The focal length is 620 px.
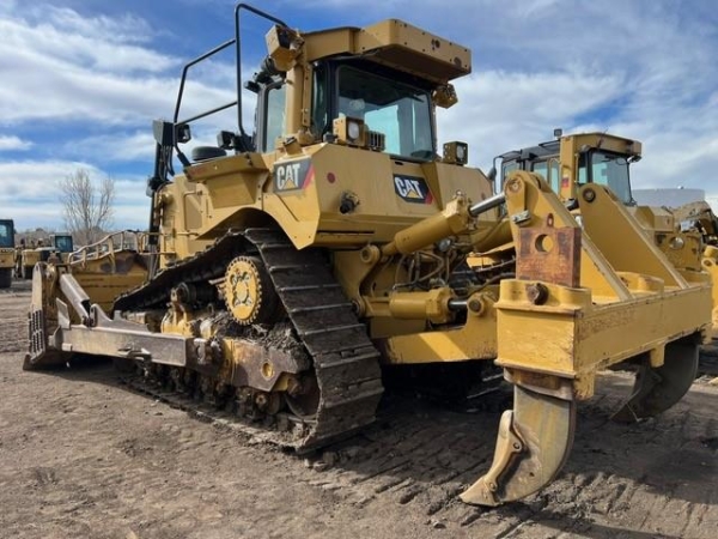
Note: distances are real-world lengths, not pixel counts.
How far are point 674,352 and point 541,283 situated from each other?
84.0 inches

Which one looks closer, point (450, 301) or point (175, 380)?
point (450, 301)

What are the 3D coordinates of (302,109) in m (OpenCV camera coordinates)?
(-0.41, -1.15, 4.48)

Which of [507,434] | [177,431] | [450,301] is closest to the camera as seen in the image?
[507,434]

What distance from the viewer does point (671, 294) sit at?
3674 millimetres

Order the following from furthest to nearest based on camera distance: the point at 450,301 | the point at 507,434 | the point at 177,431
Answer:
the point at 177,431
the point at 450,301
the point at 507,434

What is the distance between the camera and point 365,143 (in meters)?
4.43

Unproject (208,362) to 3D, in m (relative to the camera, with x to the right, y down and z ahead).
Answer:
(-1.13, 0.70, 4.67)

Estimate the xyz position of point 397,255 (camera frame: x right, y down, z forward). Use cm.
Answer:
(28, -10, 447)

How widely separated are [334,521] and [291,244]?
1961mm

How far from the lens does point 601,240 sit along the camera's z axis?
4379mm

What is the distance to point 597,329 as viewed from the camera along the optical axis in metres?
3.01

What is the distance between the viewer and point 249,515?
3.40m

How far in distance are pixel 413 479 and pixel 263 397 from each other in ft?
4.23

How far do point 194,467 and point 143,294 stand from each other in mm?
2444

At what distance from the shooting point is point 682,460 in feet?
13.8

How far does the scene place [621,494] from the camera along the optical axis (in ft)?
12.0

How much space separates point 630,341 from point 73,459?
12.1 feet

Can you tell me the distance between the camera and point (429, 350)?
4016mm

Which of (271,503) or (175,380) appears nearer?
(271,503)

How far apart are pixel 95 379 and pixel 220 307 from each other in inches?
96.9

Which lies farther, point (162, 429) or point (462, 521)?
point (162, 429)

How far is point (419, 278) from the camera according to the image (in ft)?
15.3
